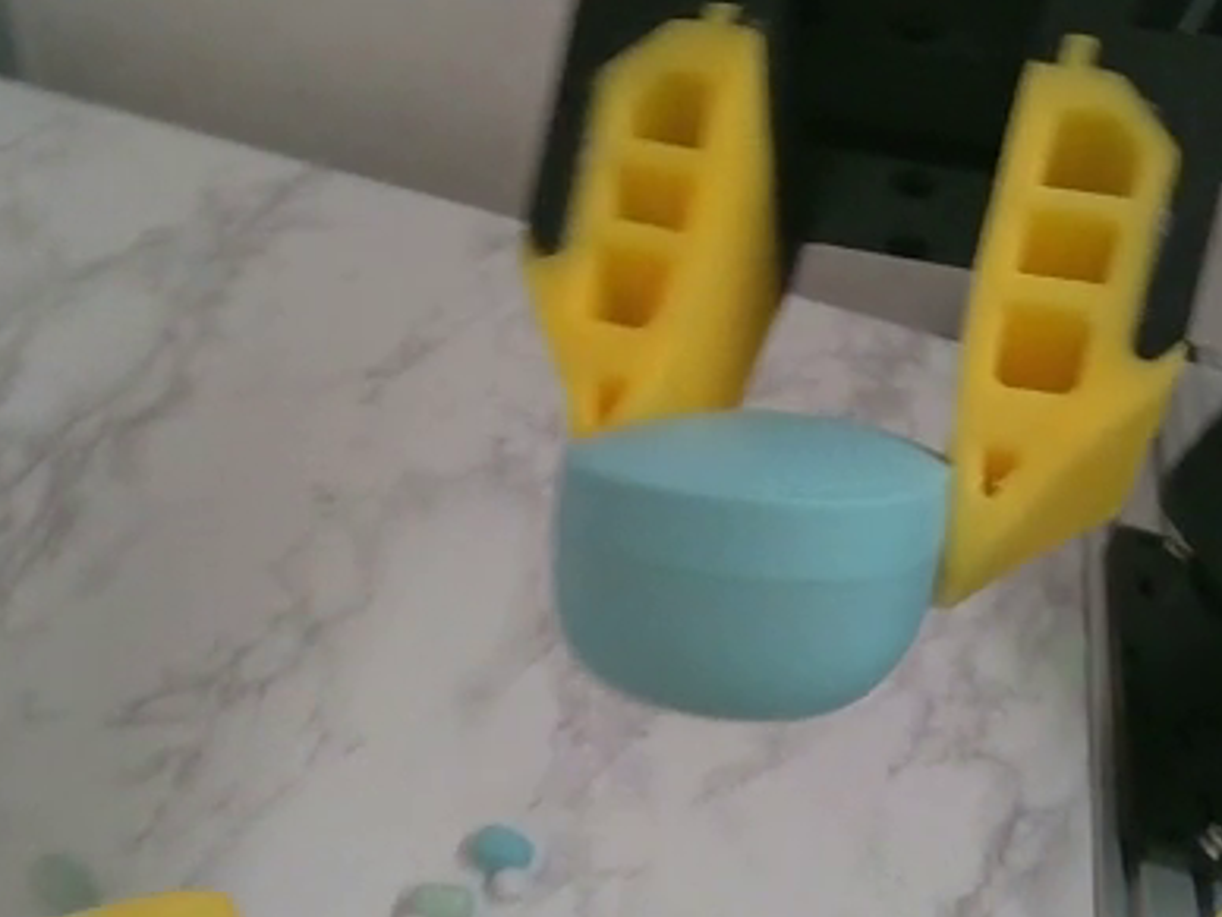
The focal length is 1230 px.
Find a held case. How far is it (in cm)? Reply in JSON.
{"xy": [751, 559], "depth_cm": 11.3}
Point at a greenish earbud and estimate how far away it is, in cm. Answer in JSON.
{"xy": [429, 915], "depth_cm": 41.2}
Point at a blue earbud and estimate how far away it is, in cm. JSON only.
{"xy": [492, 849], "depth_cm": 42.9}
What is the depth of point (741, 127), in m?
0.156
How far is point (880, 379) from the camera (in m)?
0.691
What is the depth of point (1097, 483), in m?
0.151
